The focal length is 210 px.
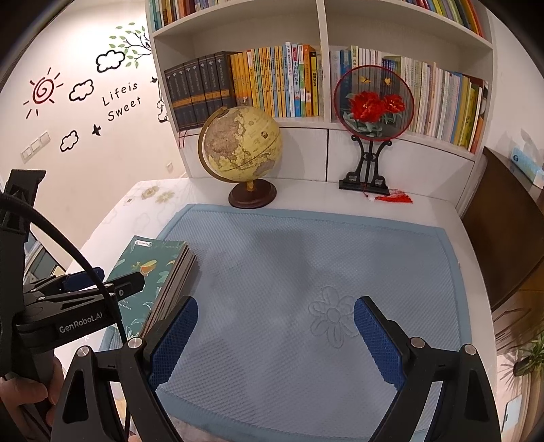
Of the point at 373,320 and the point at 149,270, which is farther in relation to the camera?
the point at 149,270

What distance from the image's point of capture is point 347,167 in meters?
0.57

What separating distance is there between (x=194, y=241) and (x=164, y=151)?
1.95 metres

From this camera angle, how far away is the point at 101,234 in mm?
583

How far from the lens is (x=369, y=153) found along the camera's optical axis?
49.7 cm

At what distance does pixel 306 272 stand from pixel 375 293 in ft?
0.46

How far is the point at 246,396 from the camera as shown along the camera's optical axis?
0.25 meters

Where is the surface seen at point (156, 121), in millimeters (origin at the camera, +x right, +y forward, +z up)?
(-1188, 1649, 1200)

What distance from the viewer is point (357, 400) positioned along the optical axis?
23.0 cm

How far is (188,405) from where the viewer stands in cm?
23.9

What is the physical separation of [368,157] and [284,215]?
11.34 inches

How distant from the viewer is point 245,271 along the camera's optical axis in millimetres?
414

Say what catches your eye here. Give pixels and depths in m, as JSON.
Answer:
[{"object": "globe", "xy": [243, 145], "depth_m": 0.403}, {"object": "red flower fan", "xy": [372, 105], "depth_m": 0.393}]

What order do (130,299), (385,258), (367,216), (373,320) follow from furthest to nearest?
1. (367,216)
2. (385,258)
3. (130,299)
4. (373,320)

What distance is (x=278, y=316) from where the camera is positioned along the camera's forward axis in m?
0.34

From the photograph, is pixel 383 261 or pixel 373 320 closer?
pixel 373 320

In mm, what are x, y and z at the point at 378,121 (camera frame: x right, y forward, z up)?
(264, 420, 295)

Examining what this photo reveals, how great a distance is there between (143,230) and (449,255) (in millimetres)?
845
